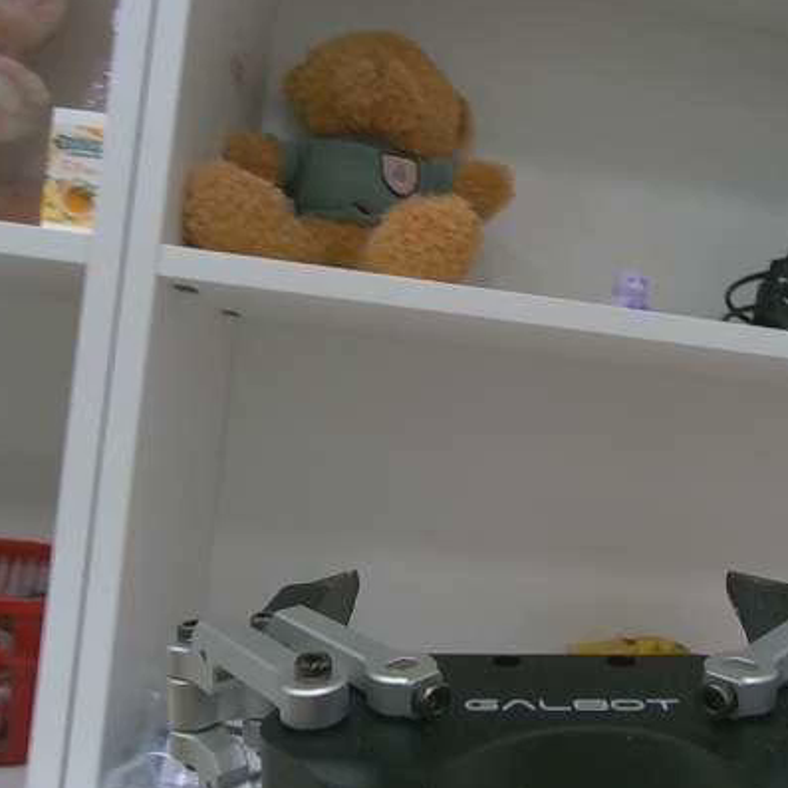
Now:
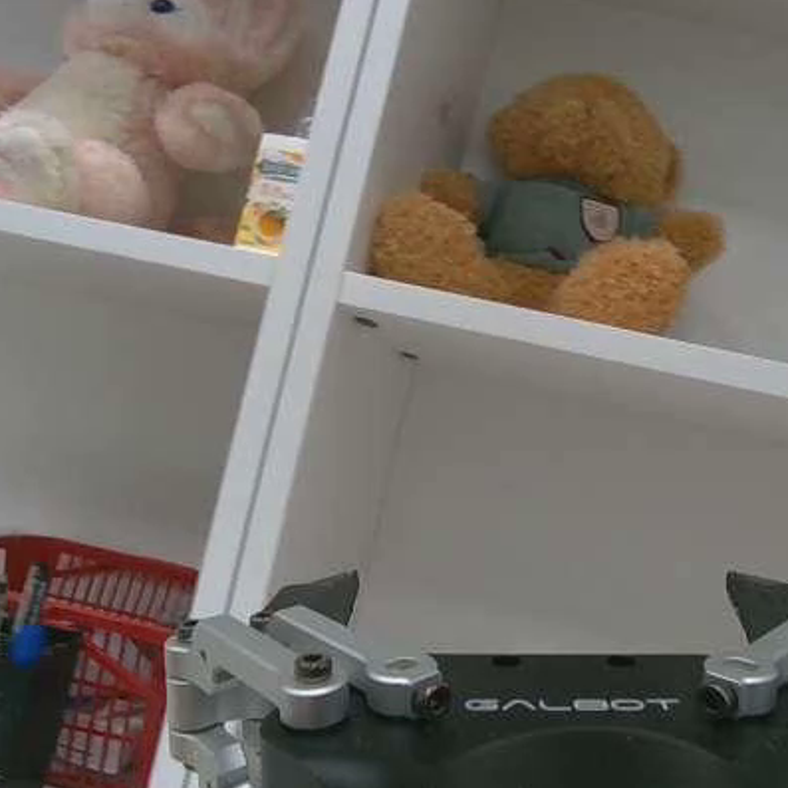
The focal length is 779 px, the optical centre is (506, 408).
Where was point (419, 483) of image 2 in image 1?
[255, 433]
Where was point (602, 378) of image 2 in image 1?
[414, 322]
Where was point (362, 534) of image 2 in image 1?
[205, 487]
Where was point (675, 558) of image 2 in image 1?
[498, 473]
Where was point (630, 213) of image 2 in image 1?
[427, 165]
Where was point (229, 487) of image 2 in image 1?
[72, 458]
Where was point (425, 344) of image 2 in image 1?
[247, 304]
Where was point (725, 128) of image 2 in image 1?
[509, 78]
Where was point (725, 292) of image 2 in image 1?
[521, 232]
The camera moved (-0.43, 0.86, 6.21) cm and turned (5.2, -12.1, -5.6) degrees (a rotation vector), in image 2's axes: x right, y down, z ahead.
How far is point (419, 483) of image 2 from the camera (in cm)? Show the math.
Same point in image 1: (255, 433)
Lens distortion: small
Without the rotation = (255, 433) rotated by (-5.2, 12.1, 5.6) degrees = (422, 486)
Disparity in x = 422 − 419 = 3 px, too small to triangulate
Depth by eye ≈ 65.3 cm
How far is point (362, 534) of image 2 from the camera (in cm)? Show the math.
Same point in image 1: (205, 487)
Lens distortion: small
Without the rotation = (205, 487) rotated by (-5.2, 12.1, 5.6) degrees = (371, 532)
Disparity in x = 371 − 362 = 9 px, too small to triangulate
Depth by eye ≈ 60.9 cm
